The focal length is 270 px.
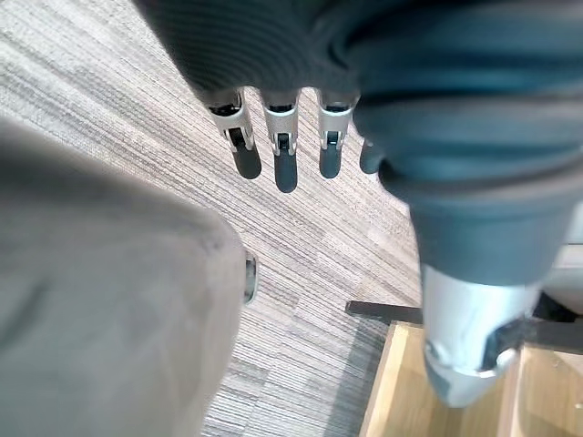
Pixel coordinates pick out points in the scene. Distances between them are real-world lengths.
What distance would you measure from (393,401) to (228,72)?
46.4 cm

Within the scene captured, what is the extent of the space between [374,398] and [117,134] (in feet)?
1.69

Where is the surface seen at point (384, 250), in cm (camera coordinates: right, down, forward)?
(18.1, 5.1, 58.4)

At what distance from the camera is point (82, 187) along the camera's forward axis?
117 mm

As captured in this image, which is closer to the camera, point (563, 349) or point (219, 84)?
point (219, 84)

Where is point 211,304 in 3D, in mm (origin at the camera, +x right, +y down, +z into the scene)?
(-41, 36, 127)

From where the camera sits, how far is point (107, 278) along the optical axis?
0.10 meters

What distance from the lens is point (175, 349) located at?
10.7 cm

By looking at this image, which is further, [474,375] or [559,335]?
[559,335]

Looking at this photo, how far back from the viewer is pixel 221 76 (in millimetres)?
80

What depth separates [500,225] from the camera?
4.9 centimetres

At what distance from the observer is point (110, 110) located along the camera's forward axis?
35.3 cm

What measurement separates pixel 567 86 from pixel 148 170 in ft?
1.35

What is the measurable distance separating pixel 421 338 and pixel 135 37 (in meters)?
0.60

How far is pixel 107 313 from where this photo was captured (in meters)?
0.09

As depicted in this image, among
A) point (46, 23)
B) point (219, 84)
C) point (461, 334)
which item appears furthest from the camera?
point (46, 23)

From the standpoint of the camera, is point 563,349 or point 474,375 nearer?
point 474,375

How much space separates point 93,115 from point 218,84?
363mm

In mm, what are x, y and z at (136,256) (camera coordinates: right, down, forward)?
(-64, 11, 106)

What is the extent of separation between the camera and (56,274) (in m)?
0.09

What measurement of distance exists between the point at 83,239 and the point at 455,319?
0.12 meters

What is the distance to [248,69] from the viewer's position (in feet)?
0.25

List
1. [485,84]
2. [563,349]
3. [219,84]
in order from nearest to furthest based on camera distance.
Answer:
[485,84], [219,84], [563,349]
